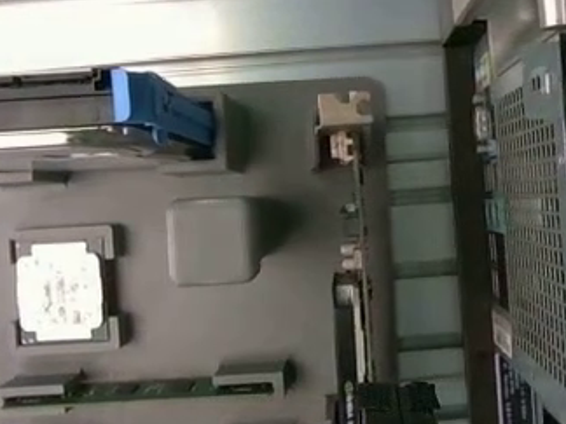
The z-distance from the camera to the spot at pixel 297,74 is 37 cm.
The distance between the lens and the spot at pixel 406,164 is 37 cm.
The camera sees the spot at pixel 355,259 at a depth of 29 cm.
The camera sees the spot at pixel 372,248 at a depth of 37 cm.
The spot at pixel 252,334 is at a depth of 37 cm.
